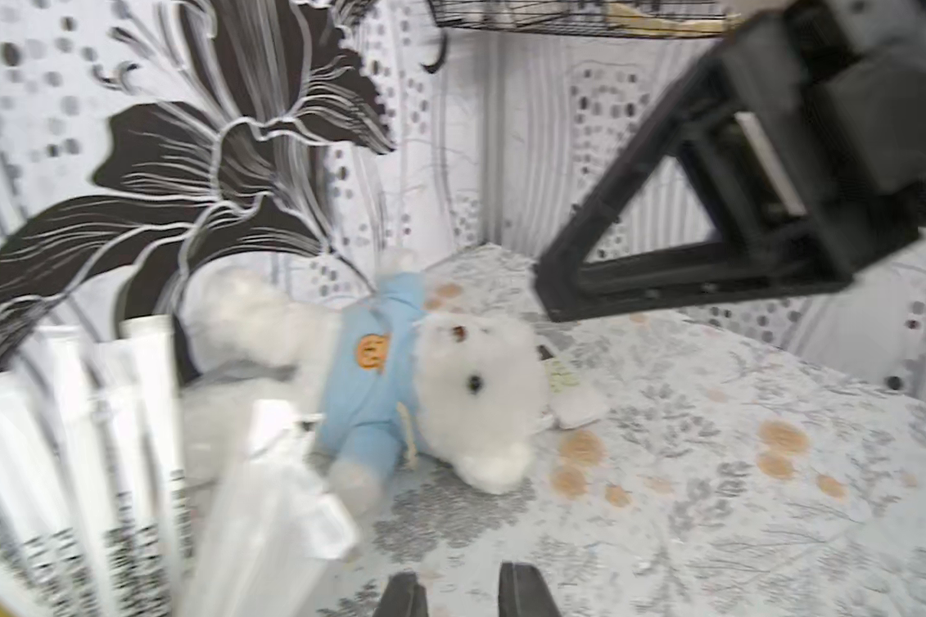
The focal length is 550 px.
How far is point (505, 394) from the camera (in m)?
0.430
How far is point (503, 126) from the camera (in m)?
0.844
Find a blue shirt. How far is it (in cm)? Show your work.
Location: (367, 432)
Endpoints: (365, 465), (378, 284)
Size in pixels = √((378 - 365)² + (465 - 284)²) = 181 px
True size ≈ 15.1 cm
Depth = focal length · true size / size in pixels = 550 · 15.1 / 181 = 45.9 cm
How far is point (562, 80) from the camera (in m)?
0.755
